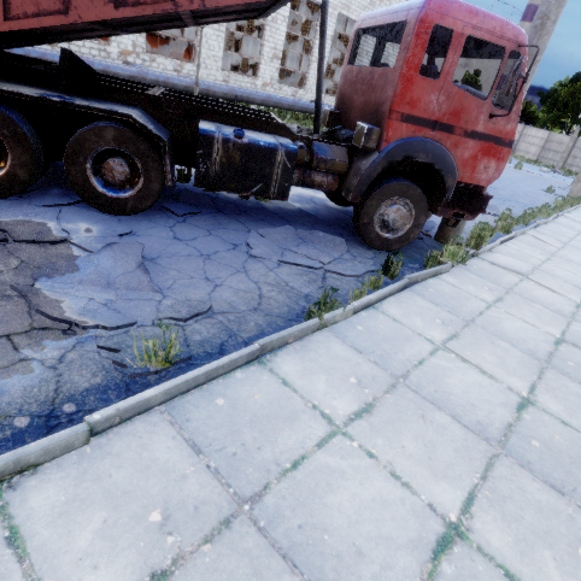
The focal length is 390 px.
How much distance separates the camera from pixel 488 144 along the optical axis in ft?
19.7

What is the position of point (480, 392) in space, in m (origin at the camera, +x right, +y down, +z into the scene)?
(1.96, 1.04, 3.91)

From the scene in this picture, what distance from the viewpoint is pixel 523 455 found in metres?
3.27

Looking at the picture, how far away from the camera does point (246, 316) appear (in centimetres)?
423

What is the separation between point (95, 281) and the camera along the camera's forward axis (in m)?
4.17

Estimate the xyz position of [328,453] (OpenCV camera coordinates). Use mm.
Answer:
(289, 1212, 2892)

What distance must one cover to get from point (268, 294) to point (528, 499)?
125 inches

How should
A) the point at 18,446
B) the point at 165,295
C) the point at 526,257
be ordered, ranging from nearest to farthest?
the point at 18,446 < the point at 165,295 < the point at 526,257

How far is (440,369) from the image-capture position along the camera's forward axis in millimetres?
4114

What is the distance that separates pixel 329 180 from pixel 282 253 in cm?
153

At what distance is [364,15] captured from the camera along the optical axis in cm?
697

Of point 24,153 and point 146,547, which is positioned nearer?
point 146,547

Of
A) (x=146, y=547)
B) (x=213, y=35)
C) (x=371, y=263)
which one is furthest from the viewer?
(x=213, y=35)

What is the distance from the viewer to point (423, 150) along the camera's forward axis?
580 centimetres

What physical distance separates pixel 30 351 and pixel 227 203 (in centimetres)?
482

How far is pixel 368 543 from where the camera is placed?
2.38m

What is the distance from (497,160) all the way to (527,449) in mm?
4725

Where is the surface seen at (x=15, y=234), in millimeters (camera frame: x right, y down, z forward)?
(-3209, -661, 4638)

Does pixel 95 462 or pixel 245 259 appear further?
pixel 245 259

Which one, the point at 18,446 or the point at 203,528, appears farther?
the point at 18,446

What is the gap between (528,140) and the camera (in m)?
44.9

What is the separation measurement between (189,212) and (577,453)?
590 centimetres

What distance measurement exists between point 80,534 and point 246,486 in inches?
36.7
